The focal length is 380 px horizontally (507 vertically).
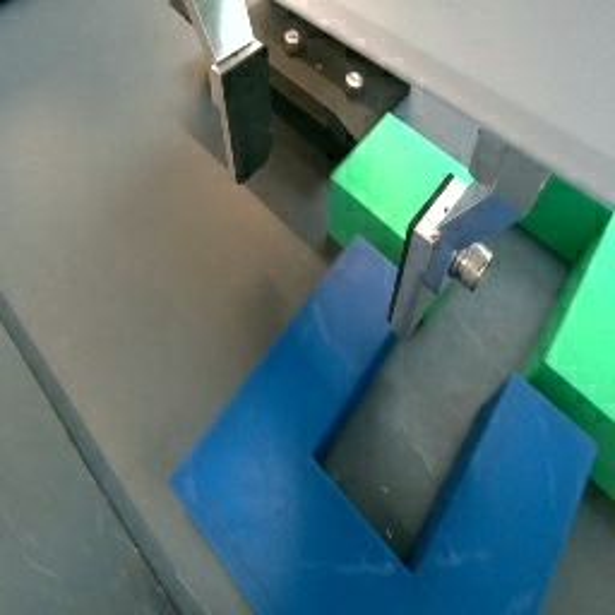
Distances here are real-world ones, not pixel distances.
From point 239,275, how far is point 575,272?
0.514 ft

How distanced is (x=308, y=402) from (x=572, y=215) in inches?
5.68

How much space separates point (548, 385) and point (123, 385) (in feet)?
0.557

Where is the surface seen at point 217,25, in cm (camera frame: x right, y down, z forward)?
(-3.2, -8.0, 14.1)

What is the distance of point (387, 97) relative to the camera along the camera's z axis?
22.4 centimetres

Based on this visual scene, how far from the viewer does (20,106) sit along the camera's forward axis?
0.232 meters

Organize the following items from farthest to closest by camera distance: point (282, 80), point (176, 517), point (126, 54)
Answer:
point (126, 54) → point (282, 80) → point (176, 517)

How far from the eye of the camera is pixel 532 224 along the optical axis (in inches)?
7.48

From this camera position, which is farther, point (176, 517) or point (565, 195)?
point (565, 195)

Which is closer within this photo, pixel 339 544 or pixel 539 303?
pixel 339 544

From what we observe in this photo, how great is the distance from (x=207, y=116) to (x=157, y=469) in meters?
0.158

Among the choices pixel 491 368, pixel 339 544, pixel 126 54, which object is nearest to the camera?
pixel 339 544

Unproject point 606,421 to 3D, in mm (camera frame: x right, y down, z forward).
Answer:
(105, 30, 127)

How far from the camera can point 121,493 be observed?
14.4 cm

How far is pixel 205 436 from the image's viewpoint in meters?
0.123

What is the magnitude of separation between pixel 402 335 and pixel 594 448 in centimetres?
6.6

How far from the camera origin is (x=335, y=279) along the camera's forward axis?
0.480ft

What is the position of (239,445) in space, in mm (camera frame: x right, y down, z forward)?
(-20, 34, 122)

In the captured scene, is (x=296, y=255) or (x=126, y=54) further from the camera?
(x=126, y=54)

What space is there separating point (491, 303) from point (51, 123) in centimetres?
26.1

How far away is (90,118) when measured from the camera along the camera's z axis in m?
0.228

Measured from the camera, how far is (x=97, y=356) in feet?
0.547

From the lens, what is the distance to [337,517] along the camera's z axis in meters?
0.113
